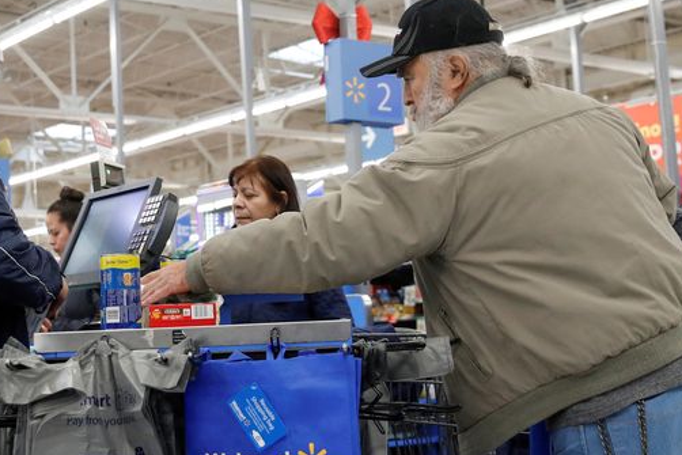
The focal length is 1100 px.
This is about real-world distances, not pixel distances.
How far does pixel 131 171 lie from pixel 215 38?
29.5ft

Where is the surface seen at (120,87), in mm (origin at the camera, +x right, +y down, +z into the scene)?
(-2362, -1500, 11664)

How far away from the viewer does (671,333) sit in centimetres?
202

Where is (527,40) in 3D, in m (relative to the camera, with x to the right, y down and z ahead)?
(2.35, -2.36, 14.13)

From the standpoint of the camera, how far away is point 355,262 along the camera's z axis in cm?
198

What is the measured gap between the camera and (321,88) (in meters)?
14.2

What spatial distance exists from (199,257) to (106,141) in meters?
4.39

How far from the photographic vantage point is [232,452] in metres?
1.84

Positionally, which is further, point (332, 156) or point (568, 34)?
point (332, 156)

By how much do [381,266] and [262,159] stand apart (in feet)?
6.68

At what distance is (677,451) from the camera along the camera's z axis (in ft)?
6.46

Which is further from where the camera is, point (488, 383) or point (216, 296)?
point (216, 296)

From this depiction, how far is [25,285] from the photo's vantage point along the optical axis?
84.8 inches

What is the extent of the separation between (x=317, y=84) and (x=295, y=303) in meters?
11.3

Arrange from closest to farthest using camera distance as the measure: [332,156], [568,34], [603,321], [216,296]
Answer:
[603,321] < [216,296] < [568,34] < [332,156]

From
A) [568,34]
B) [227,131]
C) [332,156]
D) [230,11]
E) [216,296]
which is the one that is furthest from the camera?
[332,156]

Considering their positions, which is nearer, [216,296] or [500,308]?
[500,308]

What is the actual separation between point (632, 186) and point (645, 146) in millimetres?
243

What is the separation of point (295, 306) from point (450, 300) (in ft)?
5.64

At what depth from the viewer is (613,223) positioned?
2026 mm

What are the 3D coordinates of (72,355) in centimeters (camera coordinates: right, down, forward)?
(-49, 24, 199)

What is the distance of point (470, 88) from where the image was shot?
2167 mm

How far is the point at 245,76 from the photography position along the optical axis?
34.2 ft
